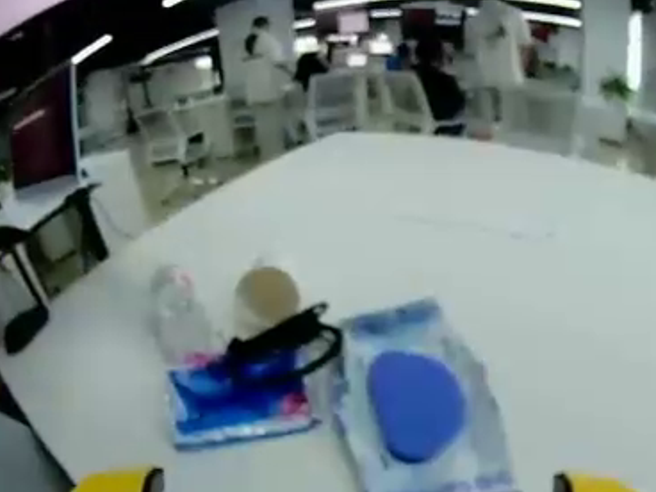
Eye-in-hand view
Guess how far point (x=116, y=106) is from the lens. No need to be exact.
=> ~168 inches
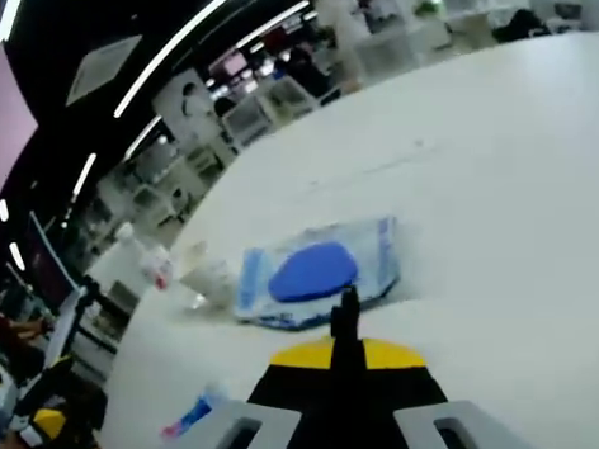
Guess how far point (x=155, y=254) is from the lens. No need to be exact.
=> ~15 inches
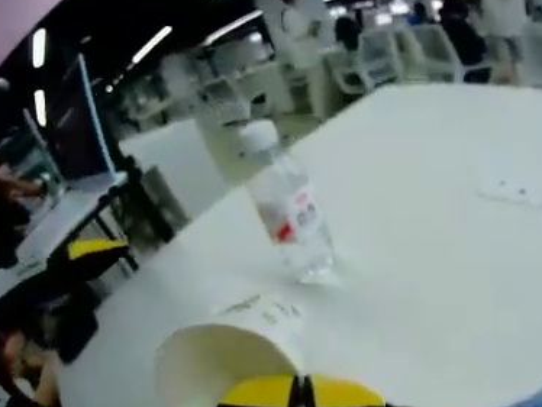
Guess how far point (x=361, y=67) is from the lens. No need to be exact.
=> ~98 inches
